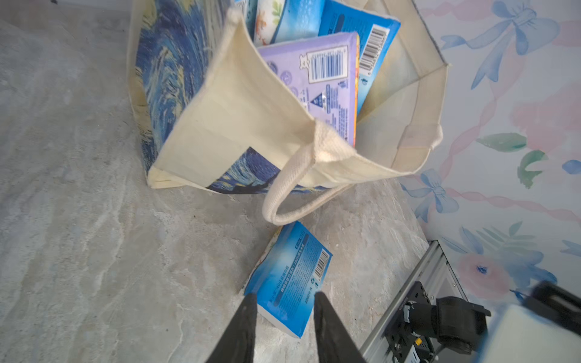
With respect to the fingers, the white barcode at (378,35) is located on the right.
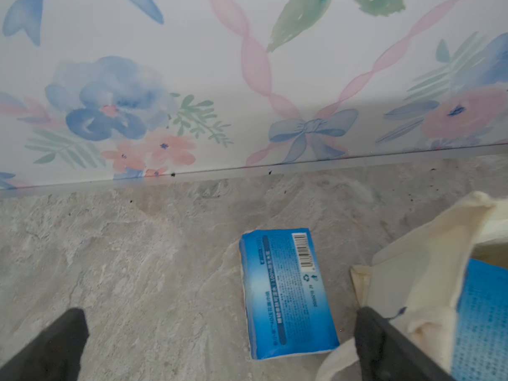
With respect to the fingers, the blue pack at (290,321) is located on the right.
